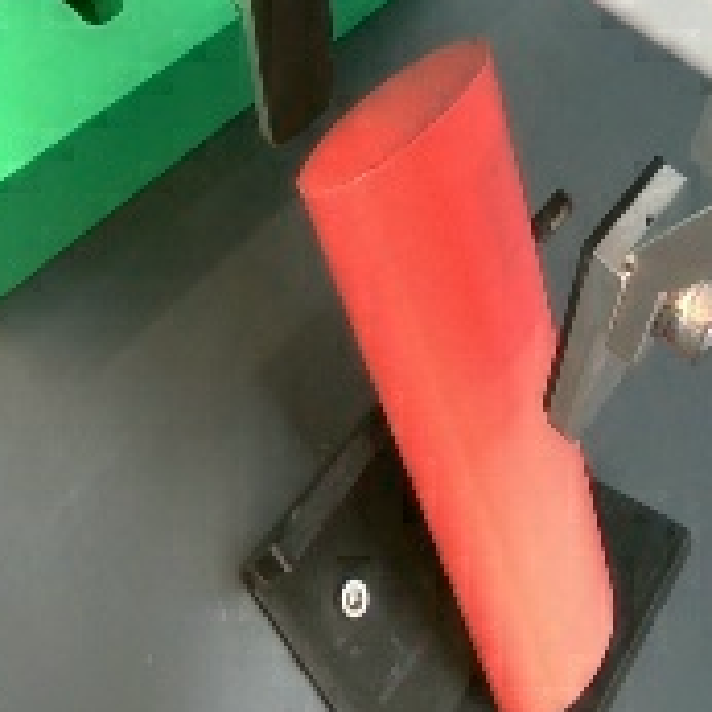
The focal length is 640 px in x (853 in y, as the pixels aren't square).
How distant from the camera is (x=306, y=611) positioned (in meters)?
0.212

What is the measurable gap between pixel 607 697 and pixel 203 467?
14.4cm

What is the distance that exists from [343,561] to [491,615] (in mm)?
56

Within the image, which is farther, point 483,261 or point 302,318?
point 302,318

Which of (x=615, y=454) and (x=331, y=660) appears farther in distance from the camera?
(x=615, y=454)

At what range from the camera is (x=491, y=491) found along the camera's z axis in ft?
0.535

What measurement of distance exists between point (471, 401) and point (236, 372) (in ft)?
0.347

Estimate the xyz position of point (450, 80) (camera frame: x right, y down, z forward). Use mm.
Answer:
(21, -45, 138)

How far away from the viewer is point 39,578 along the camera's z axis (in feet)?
0.656

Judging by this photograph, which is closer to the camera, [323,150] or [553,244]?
[323,150]

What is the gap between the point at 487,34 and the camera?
0.973 feet

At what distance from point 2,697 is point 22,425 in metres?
0.061

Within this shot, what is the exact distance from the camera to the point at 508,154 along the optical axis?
0.145 metres

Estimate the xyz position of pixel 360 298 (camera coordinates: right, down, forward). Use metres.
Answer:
(0.001, -0.010, 0.142)

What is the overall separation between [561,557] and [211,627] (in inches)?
4.40

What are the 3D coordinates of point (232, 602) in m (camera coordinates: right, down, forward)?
(-0.040, 0.061, 0.213)

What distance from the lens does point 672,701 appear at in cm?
24.8

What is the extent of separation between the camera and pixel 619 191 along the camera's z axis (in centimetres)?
29.8

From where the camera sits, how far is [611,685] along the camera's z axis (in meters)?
0.203

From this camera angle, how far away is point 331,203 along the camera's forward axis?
131 mm

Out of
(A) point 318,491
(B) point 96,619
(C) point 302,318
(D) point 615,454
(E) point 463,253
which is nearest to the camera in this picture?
(E) point 463,253

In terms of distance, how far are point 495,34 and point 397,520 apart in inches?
7.07

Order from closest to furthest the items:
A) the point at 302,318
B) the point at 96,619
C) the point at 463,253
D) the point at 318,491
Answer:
the point at 463,253
the point at 318,491
the point at 96,619
the point at 302,318
